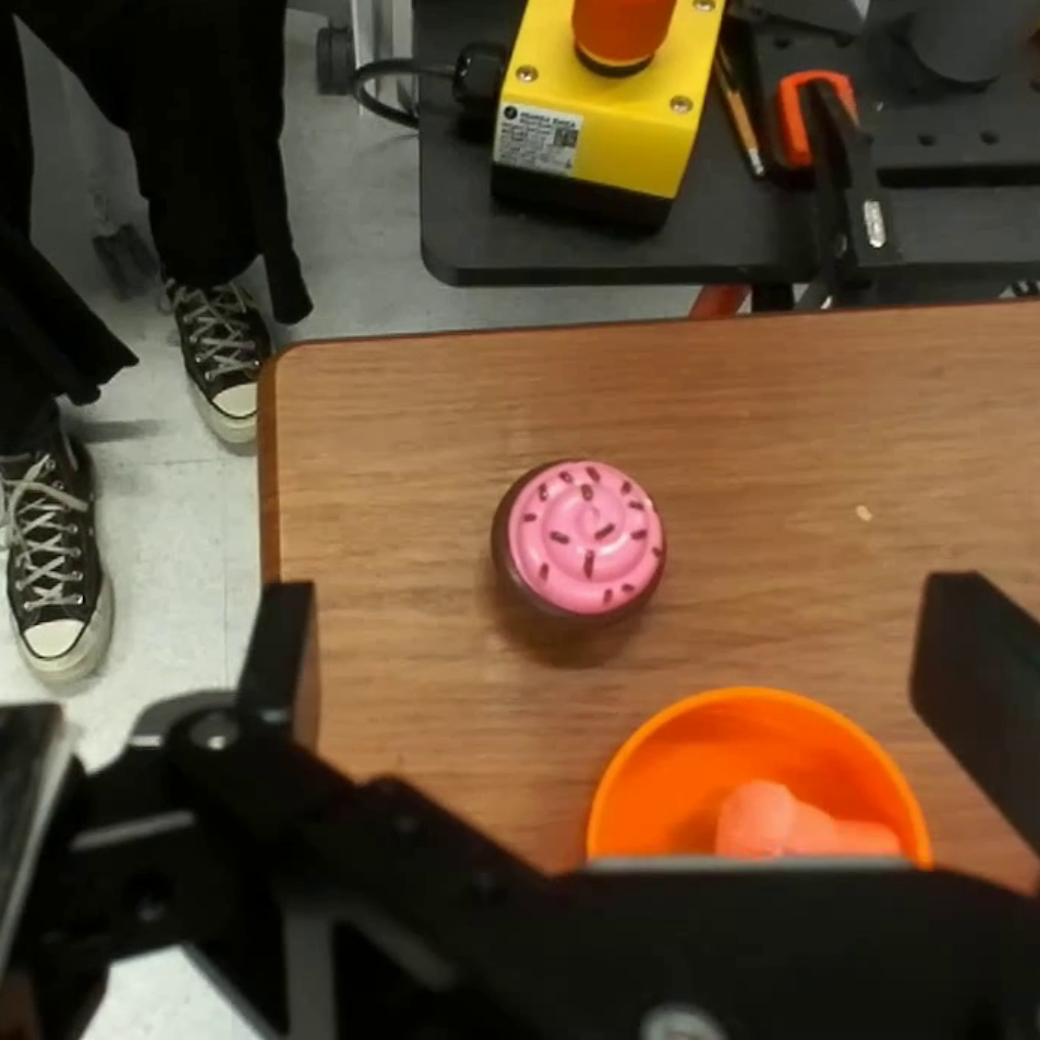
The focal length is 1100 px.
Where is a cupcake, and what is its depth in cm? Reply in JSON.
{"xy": [588, 543], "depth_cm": 30.0}
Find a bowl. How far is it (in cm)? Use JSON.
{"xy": [710, 747], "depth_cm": 32.4}
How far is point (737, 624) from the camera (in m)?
0.34
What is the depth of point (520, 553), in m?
0.31
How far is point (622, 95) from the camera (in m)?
0.40
